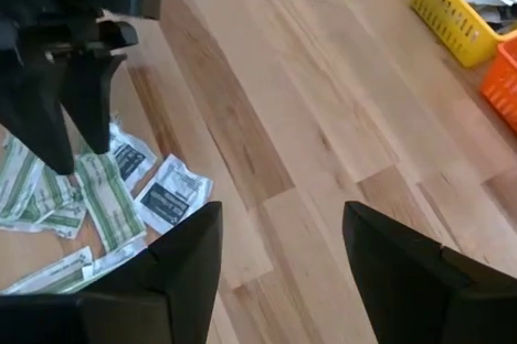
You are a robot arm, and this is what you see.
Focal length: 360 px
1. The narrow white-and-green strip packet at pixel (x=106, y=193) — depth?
The camera sees the narrow white-and-green strip packet at pixel (x=106, y=193) at a depth of 28.7 cm.
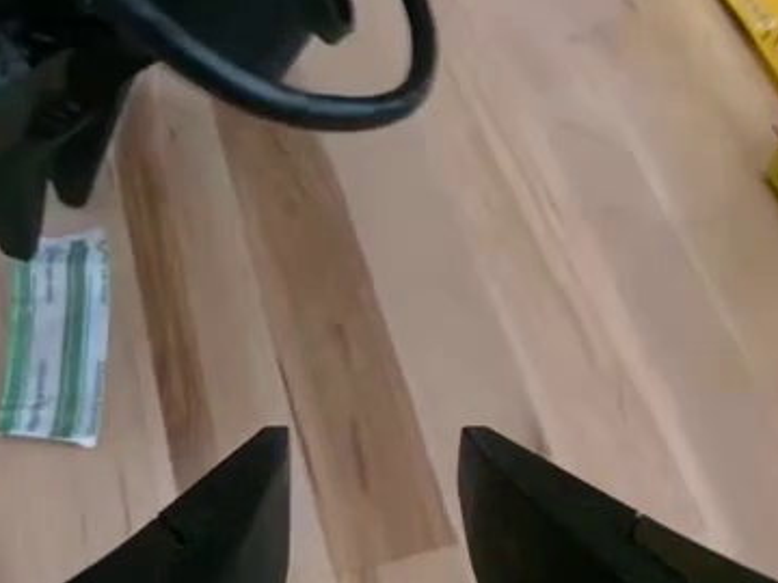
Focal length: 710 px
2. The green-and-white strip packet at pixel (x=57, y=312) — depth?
The camera sees the green-and-white strip packet at pixel (x=57, y=312) at a depth of 26.0 cm.
